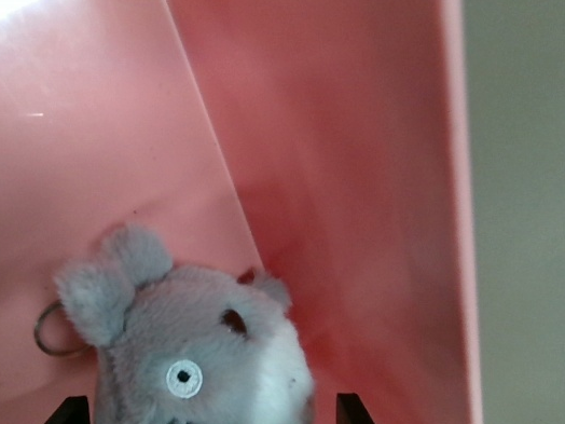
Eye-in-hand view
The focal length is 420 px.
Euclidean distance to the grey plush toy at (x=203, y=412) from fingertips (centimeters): 5.8
